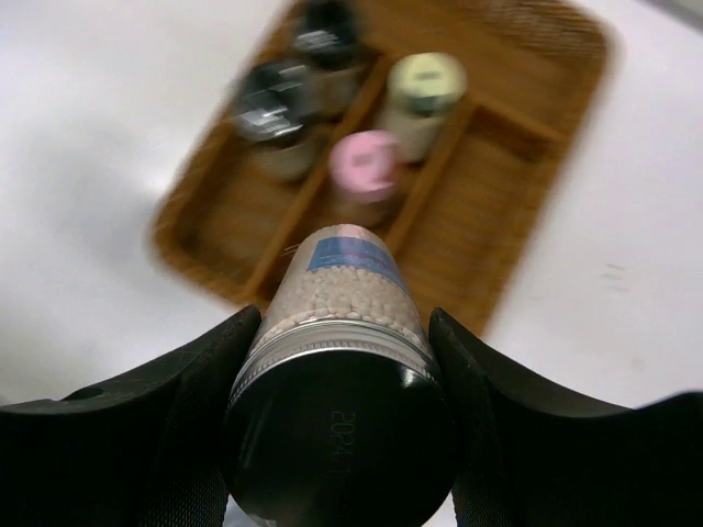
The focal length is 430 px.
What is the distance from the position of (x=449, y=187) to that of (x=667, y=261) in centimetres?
24.1

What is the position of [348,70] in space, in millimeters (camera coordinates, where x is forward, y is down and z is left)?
(357, -158, 10)

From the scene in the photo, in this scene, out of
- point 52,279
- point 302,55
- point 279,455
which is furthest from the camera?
point 52,279

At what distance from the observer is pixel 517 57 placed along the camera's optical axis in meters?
0.453

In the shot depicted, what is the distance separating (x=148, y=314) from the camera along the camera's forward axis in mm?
412

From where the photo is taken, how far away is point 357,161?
32.1cm

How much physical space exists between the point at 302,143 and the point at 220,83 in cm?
16.3

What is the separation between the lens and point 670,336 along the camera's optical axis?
433 mm

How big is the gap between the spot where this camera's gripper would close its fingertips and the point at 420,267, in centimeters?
27.9

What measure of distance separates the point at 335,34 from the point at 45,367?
1.302 ft

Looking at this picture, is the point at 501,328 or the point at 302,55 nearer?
the point at 302,55

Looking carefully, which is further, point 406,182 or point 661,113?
point 661,113

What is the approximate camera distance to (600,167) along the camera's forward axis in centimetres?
45.3

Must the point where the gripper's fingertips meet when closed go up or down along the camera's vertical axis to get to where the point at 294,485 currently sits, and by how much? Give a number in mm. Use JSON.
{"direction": "down", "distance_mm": 30}

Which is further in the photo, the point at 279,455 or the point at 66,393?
the point at 66,393

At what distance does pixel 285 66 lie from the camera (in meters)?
0.326

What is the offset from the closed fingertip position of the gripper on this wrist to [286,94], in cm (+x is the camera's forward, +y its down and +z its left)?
(16.7, -14.1, 4.9)

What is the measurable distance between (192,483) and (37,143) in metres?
0.471

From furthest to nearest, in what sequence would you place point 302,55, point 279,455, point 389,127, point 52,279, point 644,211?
point 644,211 > point 52,279 > point 389,127 > point 302,55 > point 279,455

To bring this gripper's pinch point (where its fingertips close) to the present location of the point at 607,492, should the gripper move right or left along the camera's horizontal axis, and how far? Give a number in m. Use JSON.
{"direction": "right", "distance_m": 0.033}

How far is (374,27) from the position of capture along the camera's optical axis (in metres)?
0.450

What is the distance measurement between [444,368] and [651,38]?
0.545m

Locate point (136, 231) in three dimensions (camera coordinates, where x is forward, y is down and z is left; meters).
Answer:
(0.421, -0.029, 0.221)

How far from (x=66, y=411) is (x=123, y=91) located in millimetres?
472

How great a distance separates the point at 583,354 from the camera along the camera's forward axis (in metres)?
0.426

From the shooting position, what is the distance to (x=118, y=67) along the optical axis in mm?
441

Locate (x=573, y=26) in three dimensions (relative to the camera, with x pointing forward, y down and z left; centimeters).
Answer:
(41.3, -22.7, -20.6)
